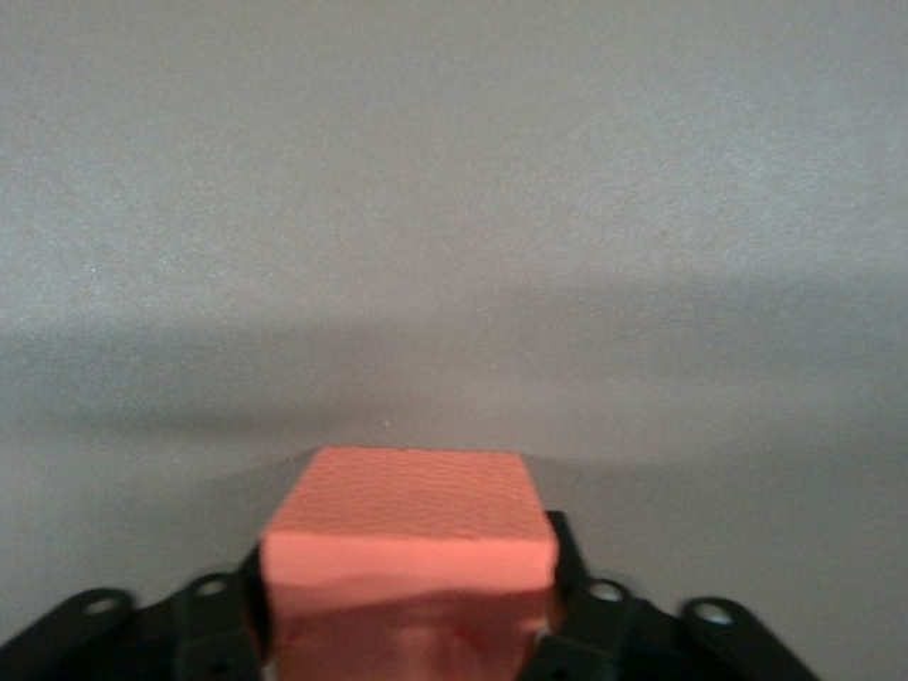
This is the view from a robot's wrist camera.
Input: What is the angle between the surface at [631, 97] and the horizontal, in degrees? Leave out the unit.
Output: 0
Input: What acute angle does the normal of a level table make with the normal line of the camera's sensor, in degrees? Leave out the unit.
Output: 5
